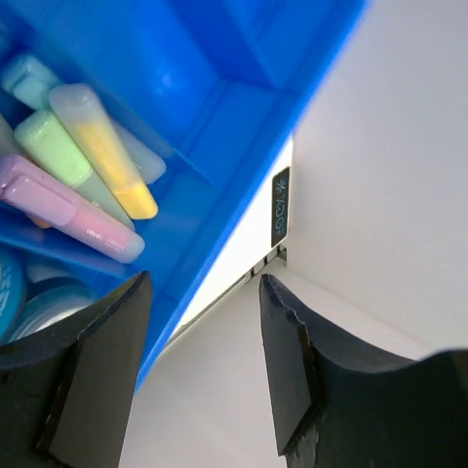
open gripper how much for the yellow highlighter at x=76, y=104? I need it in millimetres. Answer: 21
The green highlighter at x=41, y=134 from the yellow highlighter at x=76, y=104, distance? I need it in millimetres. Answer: 23
